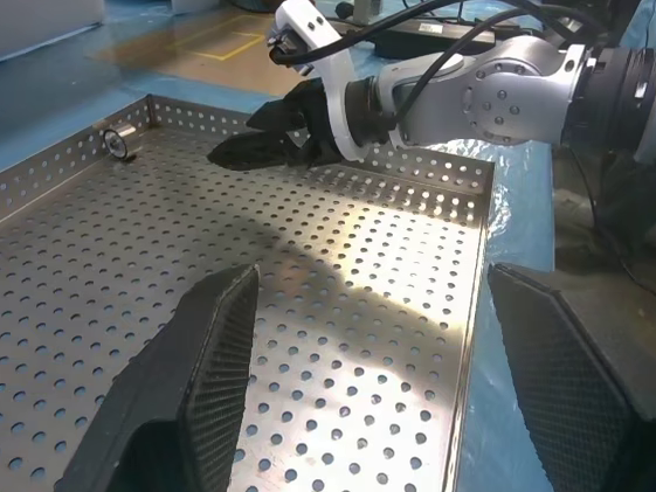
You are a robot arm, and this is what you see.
Input: Which is closer: the point at [173, 421], the point at [333, 422]?
Output: point at [173, 421]
Input: Judging by depth only, is the point at [522, 396] nearer to the viewer than the point at [121, 112]?
Output: Yes.
Input: does the point at [553, 104] exceed 0.6 meters in distance from the camera
Output: No.
Input: Distance, the point at [553, 104] to the point at [78, 353] in meters?
Output: 0.323
Input: Camera-to-point at [78, 353] range in meters?
Output: 0.283
Input: depth from camera for the point at [295, 361]
(Unit: meters)
Output: 0.288
Input: How far from the point at [295, 361] is the point at [522, 396] in meters?
Output: 0.212
